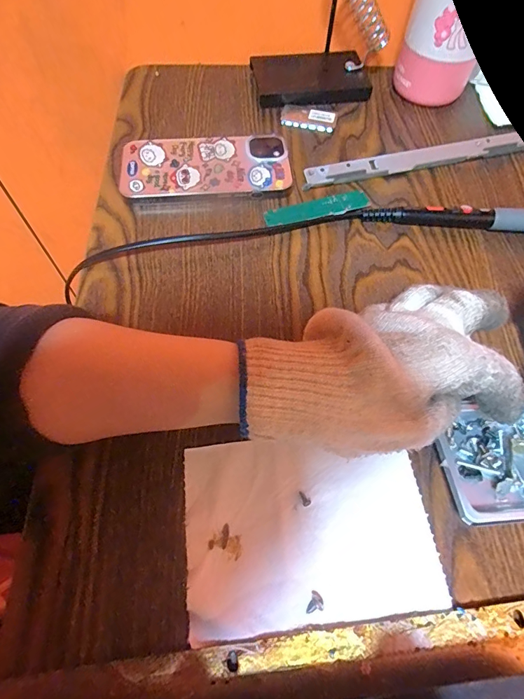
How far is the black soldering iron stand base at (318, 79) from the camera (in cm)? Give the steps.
Edge pixels: (254, 82), (368, 75)
Actual span ≈ 11.8 cm
Span in pixels = √((368 - 254)² + (82 - 75)²) = 114 px
Focal length ≈ 390 px
Depth = focal length × actual span / span in pixels = 390 × 11.8 / 114 = 40.4 cm
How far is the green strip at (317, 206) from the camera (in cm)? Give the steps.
Edge pixels: (264, 219), (368, 198)
Actual span ≈ 8.7 cm
Span in pixels = √((368 - 264)² + (219 - 198)²) = 106 px
Depth = focal length × actual span / span in pixels = 390 × 8.7 / 106 = 32.0 cm
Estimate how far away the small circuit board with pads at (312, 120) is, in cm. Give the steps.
Edge pixels: (280, 114), (336, 123)
Actual span ≈ 5.5 cm
Span in pixels = √((336 - 280)² + (123 - 114)²) = 57 px
Depth = focal length × actual span / span in pixels = 390 × 5.5 / 57 = 37.6 cm
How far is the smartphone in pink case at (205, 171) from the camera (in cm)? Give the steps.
Edge pixels: (120, 171), (289, 162)
Actual span ≈ 14.6 cm
Span in pixels = √((289 - 120)² + (171 - 162)²) = 169 px
Depth = focal length × actual span / span in pixels = 390 × 14.6 / 169 = 33.7 cm
